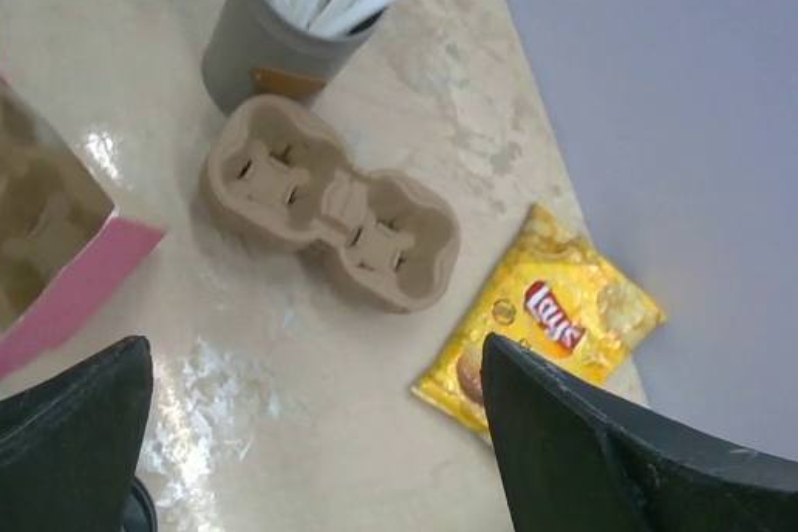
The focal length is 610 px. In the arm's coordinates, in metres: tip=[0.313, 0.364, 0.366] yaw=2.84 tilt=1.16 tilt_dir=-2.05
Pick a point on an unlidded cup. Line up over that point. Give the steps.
Unlidded cup: at (259, 53)
Spot straight below the gripper: (148, 401)
Offset right in the image ≈ 0.045 m
Offset up in the image ≈ 0.236 m
Image right, in the arm's axes = (cos(yaw), sin(yaw)) = (cos(2.84), sin(2.84)) = (-0.955, 0.297)
Image up, in the arm's axes = (-sin(yaw), cos(yaw)) = (-0.297, -0.955)
Move = offset right × image right + offset up × image up = 0.045 × (-0.955, 0.297) + 0.236 × (-0.297, -0.955) = (-0.113, -0.212) m
Goal = tip + move = (0.313, 0.364) + (-0.113, -0.212) = (0.200, 0.152) m
Distance to move = √((-0.113)² + (-0.212)²) = 0.240 m
Already lined up (within 0.02 m)? 0.240 ≥ 0.02, so no
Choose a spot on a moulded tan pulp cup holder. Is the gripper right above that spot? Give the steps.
Moulded tan pulp cup holder: at (283, 184)
Spot straight below the gripper: (148, 401)
Offset right in the image ≈ 0.091 m
Offset up in the image ≈ 0.174 m
Image right, in the arm's axes = (cos(yaw), sin(yaw)) = (cos(2.84), sin(2.84)) = (-0.955, 0.297)
Image up, in the arm's axes = (-sin(yaw), cos(yaw)) = (-0.297, -0.955)
Move = offset right × image right + offset up × image up = 0.091 × (-0.955, 0.297) + 0.174 × (-0.297, -0.955) = (-0.139, -0.139) m
Goal = tip + move = (0.313, 0.364) + (-0.139, -0.139) = (0.174, 0.225) m
Distance to move = √((-0.139)² + (-0.139)²) = 0.197 m
Lined up (within 0.02 m)? 0.197 ≥ 0.02, so no
